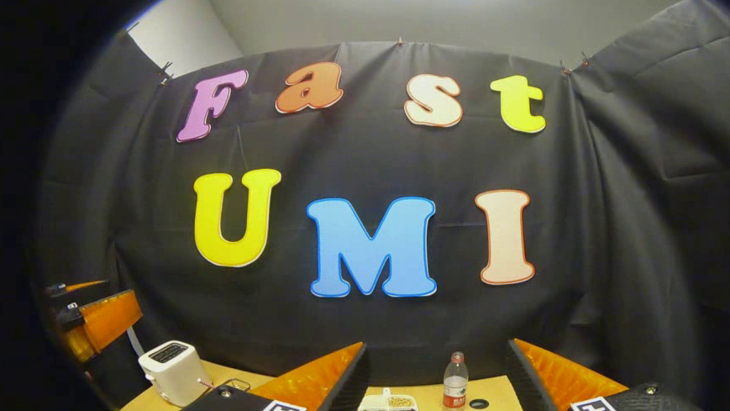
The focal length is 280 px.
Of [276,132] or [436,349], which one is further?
[276,132]

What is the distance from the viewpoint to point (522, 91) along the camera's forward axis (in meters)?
0.759

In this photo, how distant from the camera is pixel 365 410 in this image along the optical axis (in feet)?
1.715

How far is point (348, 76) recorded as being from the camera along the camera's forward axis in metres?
0.806

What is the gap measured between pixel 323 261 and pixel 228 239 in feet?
1.045

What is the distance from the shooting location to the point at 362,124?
2.533 ft

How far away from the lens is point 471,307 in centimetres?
66.3

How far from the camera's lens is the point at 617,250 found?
50.7 cm

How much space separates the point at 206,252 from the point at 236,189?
0.235 metres

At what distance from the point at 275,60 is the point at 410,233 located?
0.868 m

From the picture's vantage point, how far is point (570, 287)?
24.74 inches

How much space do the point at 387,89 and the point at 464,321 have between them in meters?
0.833

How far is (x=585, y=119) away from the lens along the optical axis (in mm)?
679

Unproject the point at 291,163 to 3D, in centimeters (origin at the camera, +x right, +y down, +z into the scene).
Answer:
(-22.0, -14.1, 77.0)

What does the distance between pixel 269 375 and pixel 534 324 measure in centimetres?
89.3

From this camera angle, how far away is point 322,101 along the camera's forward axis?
31.37 inches

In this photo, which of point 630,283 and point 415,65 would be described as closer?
point 630,283

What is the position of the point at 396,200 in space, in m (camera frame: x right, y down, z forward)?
(0.084, -0.016, 0.730)

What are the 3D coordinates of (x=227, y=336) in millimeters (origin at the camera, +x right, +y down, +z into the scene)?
(-487, 447, 704)

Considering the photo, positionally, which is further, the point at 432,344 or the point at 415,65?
the point at 415,65

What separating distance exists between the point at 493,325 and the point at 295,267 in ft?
1.988
